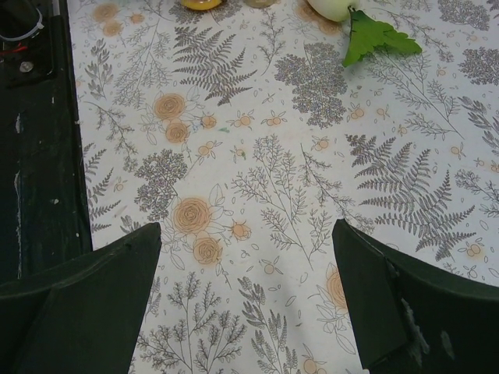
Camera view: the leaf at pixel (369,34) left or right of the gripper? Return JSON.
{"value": "right"}

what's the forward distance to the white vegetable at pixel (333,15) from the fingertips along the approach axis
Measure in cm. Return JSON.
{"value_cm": 34.1}

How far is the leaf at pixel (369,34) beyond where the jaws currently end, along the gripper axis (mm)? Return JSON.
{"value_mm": 282}

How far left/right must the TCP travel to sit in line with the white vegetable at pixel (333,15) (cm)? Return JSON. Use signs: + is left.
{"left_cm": -10.7}

